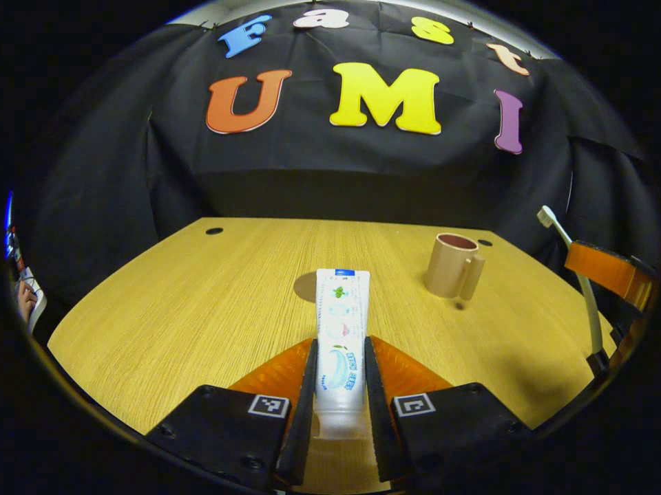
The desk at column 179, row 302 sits 26.3 cm from the camera.
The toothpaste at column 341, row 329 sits 13.0 cm from the camera.
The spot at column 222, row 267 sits 37.1 cm from the camera.
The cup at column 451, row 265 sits 28.9 cm from the camera.
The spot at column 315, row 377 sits 10.5 cm from the camera.
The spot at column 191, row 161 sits 55.5 cm from the camera.
